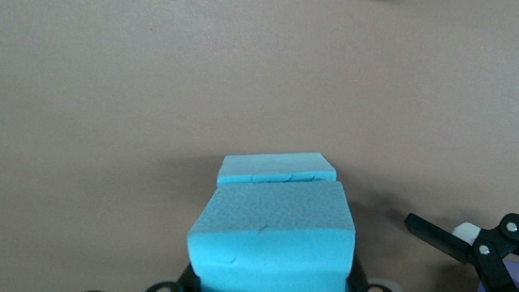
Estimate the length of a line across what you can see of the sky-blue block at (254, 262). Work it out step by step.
True span: about 5.3 cm
Edge pixels: (191, 262), (351, 262)
Apparent span = 351 - 191 = 160 px
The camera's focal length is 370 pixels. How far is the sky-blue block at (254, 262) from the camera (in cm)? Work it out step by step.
Depth = focal length * true span / apparent span = 370 * 5.3 / 160 = 12.3 cm
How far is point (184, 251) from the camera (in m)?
0.237
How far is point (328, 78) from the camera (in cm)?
23.6
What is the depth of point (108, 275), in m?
0.233
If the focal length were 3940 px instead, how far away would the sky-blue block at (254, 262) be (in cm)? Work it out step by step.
Depth = focal length * true span / apparent span = 3940 * 5.3 / 160 = 130.5 cm
